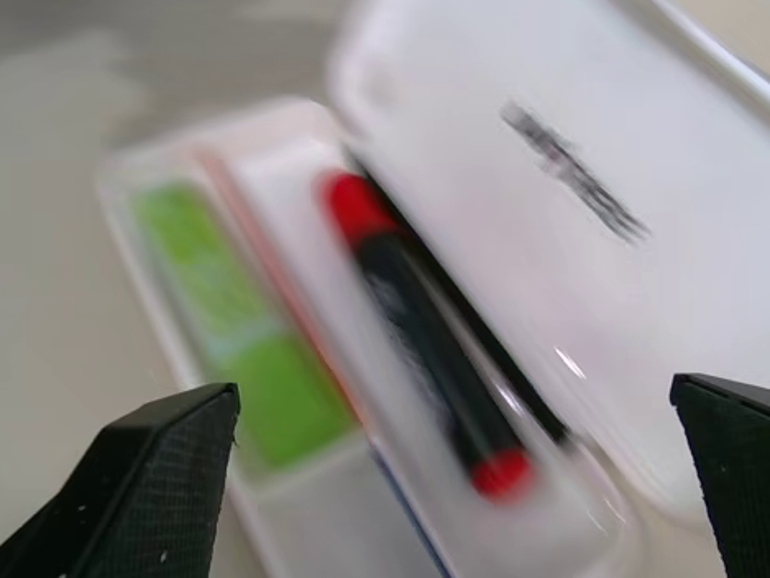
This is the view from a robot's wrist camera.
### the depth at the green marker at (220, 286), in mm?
222

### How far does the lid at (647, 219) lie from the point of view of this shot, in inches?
6.5

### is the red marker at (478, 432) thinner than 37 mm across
yes

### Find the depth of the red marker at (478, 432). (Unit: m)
0.184

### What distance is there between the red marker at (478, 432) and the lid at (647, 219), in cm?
7.3

